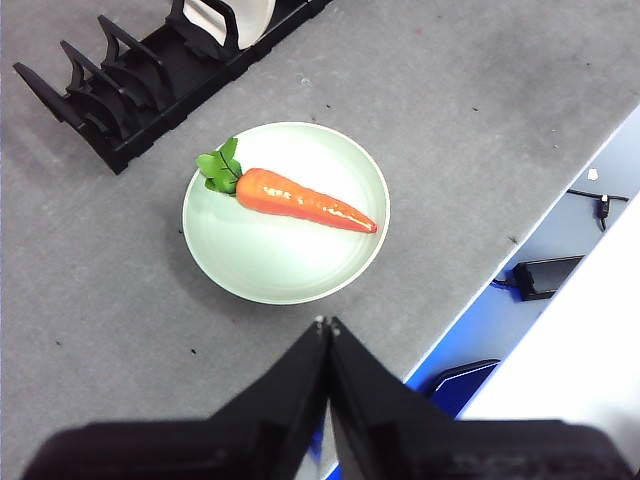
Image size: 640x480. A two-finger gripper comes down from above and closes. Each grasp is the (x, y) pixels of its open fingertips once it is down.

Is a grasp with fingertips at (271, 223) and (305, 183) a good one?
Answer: Yes

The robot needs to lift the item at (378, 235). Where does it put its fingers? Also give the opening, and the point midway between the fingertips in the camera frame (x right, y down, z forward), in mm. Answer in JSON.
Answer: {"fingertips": [[270, 234], [290, 164]], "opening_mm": 84, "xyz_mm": [-48, -44, 465]}

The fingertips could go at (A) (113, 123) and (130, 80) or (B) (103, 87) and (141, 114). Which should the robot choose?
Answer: A

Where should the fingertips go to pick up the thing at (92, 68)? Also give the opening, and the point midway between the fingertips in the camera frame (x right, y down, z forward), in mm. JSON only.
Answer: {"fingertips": [[98, 108], [133, 87]], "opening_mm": 42, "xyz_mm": [-220, -150, 477]}

